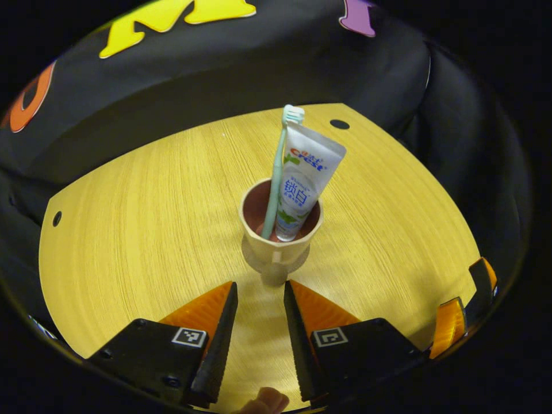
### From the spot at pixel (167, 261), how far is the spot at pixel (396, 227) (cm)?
About 38.1 cm

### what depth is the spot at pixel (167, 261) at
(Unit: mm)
About 234 mm

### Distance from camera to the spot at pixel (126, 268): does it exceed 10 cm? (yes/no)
Yes

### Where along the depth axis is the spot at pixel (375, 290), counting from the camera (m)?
About 0.217 m

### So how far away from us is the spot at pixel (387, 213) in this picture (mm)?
About 283 mm

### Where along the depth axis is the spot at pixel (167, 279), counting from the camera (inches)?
About 8.7 in

